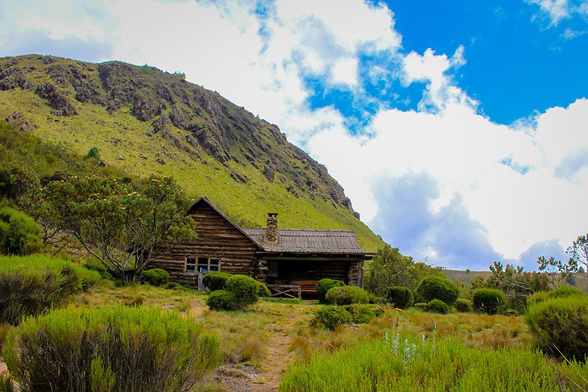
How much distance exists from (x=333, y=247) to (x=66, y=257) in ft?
54.7

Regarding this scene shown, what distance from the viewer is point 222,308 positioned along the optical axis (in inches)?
547

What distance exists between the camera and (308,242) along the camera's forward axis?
2723 cm

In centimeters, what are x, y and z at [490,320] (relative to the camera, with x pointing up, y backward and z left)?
(-473, -1363, -748)

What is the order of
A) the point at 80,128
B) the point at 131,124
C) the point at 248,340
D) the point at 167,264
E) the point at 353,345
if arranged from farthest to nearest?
the point at 131,124 → the point at 80,128 → the point at 167,264 → the point at 248,340 → the point at 353,345

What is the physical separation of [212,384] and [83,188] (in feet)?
54.3

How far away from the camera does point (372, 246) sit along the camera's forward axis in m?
76.4

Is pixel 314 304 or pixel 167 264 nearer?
pixel 314 304

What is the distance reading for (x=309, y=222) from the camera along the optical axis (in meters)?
73.9

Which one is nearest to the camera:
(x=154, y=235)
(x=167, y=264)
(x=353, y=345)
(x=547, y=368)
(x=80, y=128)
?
(x=547, y=368)

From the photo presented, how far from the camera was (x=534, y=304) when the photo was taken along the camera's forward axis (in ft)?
30.5

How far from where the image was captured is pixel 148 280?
2222cm

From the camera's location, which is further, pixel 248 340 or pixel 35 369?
pixel 248 340

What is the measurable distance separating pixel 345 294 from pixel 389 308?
8.10 feet

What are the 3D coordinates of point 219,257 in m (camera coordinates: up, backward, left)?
(-4.30, -25.02, 5.19)

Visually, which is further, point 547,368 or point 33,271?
point 33,271

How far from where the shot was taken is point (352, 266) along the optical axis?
25422mm

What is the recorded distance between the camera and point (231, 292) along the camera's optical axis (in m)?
14.2

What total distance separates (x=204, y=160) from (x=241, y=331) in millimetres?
71054

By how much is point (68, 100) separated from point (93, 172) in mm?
44374

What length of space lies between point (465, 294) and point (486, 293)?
1469 cm

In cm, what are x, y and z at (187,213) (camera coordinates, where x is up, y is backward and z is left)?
(-122, -2533, 753)

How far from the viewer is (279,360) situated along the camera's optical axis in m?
8.27
